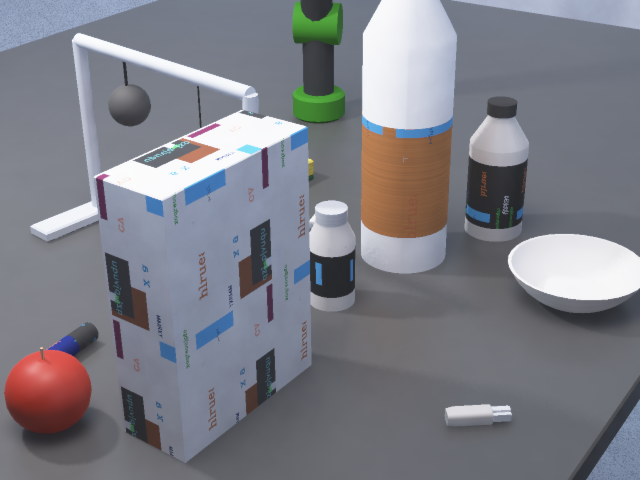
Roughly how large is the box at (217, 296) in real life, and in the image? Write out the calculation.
Actual size ≈ 23.4 cm
Edge pixels: (197, 130), (233, 425)
Apparent size = √((233 − 197)² + (425 − 130)²) = 297 px
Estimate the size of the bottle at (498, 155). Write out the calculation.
Actual size ≈ 15.3 cm
Edge pixels: (491, 241), (503, 96)
Apparent size = √((503 − 491)² + (241 − 96)²) = 145 px
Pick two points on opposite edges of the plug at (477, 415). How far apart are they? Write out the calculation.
Actual size ≈ 5.2 cm
Edge pixels: (445, 417), (510, 413)
Apparent size = √((510 − 445)² + (417 − 413)²) = 65 px
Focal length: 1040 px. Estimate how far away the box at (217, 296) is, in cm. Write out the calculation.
Distance = focal length × actual size / apparent size = 1040 × 23.4 / 297 = 81.9 cm
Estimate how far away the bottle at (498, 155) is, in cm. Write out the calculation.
Distance = focal length × actual size / apparent size = 1040 × 15.3 / 145 = 109.7 cm
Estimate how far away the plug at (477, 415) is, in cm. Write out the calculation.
Distance = focal length × actual size / apparent size = 1040 × 5.2 / 65 = 83.2 cm
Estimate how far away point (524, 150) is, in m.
1.066
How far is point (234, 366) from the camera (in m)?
0.807
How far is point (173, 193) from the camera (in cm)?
69.4
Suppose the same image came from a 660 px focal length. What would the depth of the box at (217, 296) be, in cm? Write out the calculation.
Distance = focal length × actual size / apparent size = 660 × 23.4 / 297 = 52.0 cm
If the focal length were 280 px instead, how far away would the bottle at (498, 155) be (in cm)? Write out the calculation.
Distance = focal length × actual size / apparent size = 280 × 15.3 / 145 = 29.5 cm
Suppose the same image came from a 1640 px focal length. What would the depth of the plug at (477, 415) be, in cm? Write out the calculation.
Distance = focal length × actual size / apparent size = 1640 × 5.2 / 65 = 131.2 cm
